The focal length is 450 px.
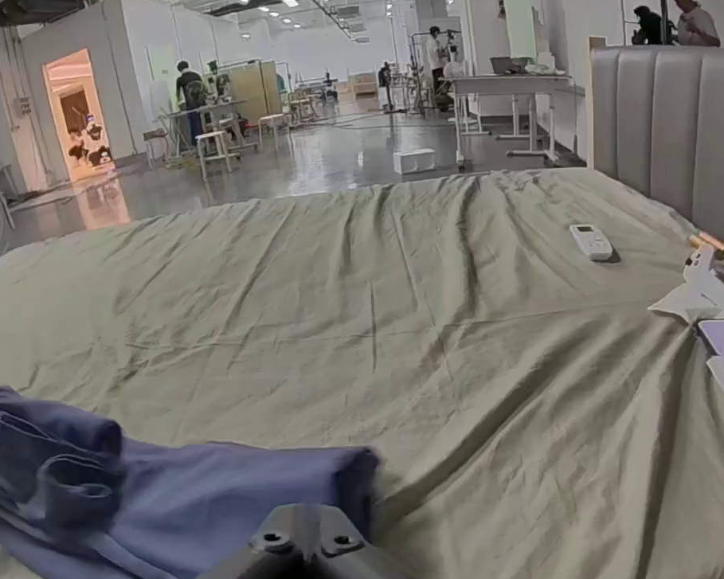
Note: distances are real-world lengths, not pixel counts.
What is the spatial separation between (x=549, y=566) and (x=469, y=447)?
0.427 ft

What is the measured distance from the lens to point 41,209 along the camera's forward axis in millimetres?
4985

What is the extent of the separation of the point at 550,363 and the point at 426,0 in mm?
7852

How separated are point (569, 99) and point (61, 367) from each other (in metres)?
3.914

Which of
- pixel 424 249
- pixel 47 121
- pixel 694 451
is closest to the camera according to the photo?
pixel 694 451

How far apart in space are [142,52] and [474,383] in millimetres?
7866

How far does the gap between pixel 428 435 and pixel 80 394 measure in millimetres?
420

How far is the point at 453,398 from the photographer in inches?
17.00

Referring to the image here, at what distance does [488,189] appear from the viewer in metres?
1.081

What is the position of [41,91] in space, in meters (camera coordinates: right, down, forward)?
(-5.399, -3.566, 5.995)

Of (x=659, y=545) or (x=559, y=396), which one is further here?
(x=559, y=396)

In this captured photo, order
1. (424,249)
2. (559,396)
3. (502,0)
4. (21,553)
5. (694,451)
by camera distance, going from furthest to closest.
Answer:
1. (502,0)
2. (424,249)
3. (559,396)
4. (694,451)
5. (21,553)

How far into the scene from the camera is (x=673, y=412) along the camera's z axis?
362 mm

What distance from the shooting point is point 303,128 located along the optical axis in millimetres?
6695

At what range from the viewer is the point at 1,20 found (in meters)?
4.661

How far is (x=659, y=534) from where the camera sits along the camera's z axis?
26.0 cm

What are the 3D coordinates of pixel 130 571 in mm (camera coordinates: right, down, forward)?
(-142, 177, 220)

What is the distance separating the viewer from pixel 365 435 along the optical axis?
0.398m

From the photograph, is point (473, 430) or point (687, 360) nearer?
point (473, 430)

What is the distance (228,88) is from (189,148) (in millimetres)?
1245

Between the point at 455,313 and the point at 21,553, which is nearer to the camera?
the point at 21,553

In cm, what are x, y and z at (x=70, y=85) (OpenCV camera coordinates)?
(-486.8, -362.2, 617.2)

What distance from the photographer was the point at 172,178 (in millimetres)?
4946
